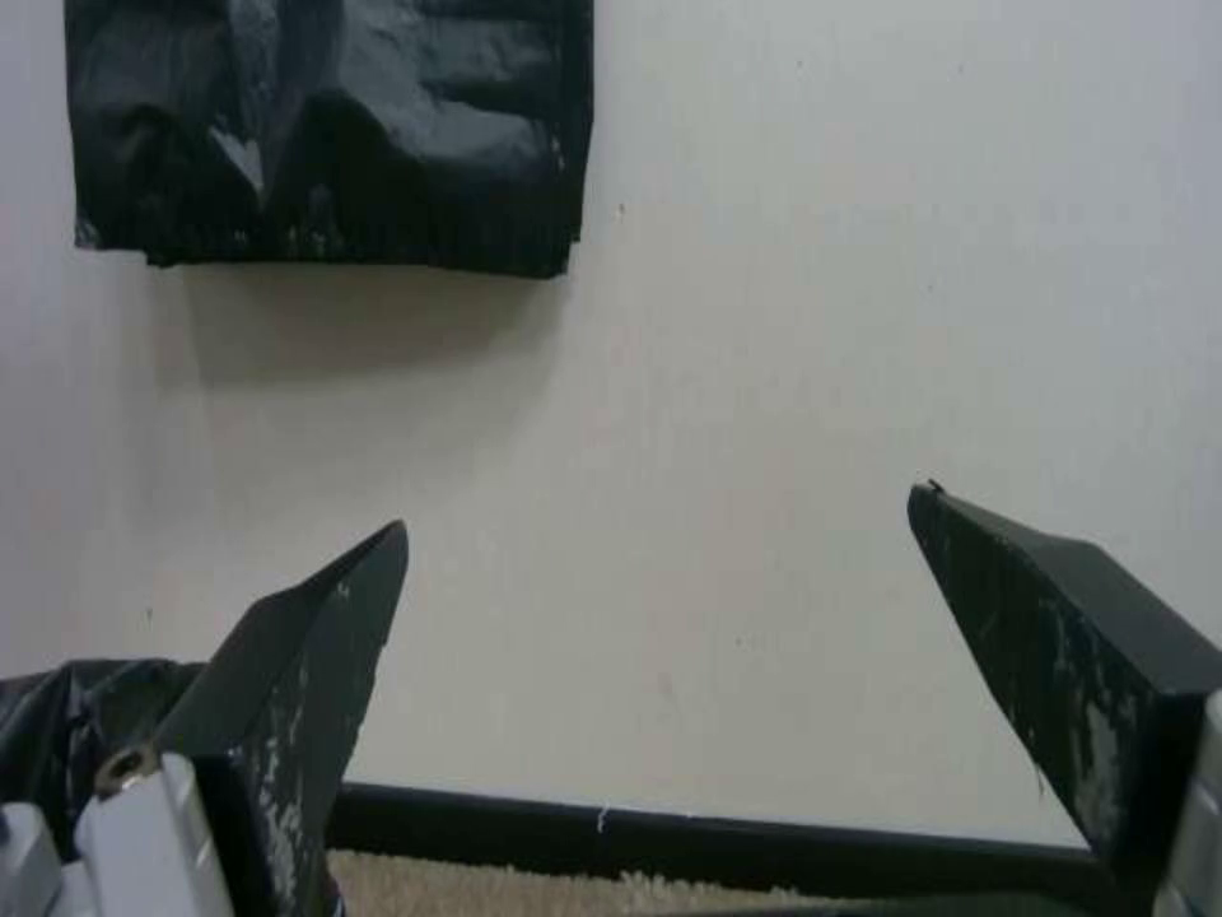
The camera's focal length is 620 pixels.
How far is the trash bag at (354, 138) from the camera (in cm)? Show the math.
Physical size ≈ 32.4 cm
Edge pixels: (73, 138), (588, 138)
Apparent size = 588 - 73 = 515 px
Distance from the camera = focal length × physical size / apparent size = 620 × 32.4 / 515 = 39.0 cm
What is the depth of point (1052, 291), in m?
0.467
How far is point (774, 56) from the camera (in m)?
0.434
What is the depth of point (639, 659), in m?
0.558
